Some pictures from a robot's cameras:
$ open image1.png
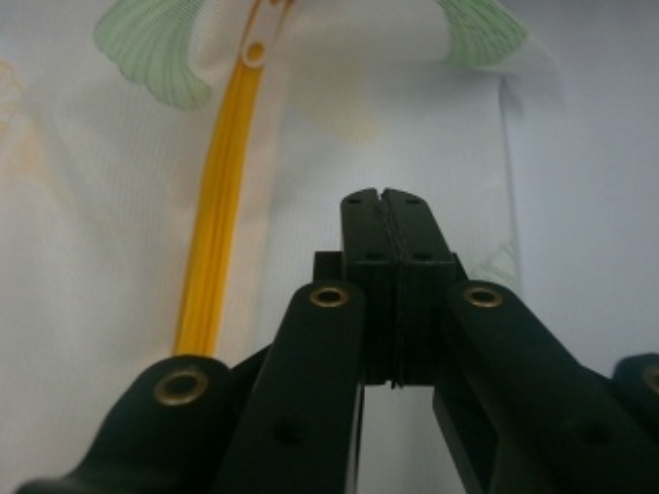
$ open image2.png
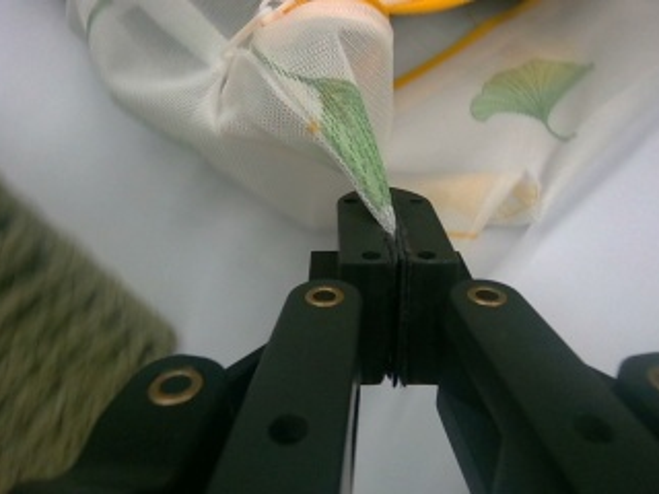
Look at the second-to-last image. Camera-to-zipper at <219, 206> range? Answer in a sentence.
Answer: The distance between the lens and the zipper at <219, 206> is 15.2 cm.
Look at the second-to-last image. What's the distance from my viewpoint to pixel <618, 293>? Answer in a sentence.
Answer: The range from the camera to pixel <618, 293> is 12.6 cm.
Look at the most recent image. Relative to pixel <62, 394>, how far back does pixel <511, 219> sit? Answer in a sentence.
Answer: Seen from the camera, pixel <511, 219> lies further off than pixel <62, 394> by about 4.9 cm.
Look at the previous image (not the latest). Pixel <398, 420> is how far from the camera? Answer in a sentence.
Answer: Pixel <398, 420> lies at roughly 11.6 cm from the camera.
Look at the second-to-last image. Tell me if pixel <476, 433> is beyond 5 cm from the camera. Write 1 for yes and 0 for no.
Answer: 1
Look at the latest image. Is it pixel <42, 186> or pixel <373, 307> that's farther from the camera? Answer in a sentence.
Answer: Comparing how far pixel <42, 186> and pixel <373, 307> are from the camera, the farther is pixel <42, 186>.
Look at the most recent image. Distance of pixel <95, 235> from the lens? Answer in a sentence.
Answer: In camera coordinates, pixel <95, 235> has a depth of 17.2 cm.
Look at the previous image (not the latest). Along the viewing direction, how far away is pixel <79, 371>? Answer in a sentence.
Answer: Pixel <79, 371> appears at a camera distance of 13.4 cm.
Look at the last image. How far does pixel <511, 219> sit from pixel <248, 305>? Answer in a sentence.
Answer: The distance of pixel <248, 305> from pixel <511, 219> is about 9.9 cm.
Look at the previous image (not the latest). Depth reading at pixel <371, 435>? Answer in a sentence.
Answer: Relative to the camera, pixel <371, 435> sits at a depth of 11.7 cm.
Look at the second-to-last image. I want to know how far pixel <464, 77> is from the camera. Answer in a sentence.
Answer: Pixel <464, 77> is at a depth of 16.1 cm.
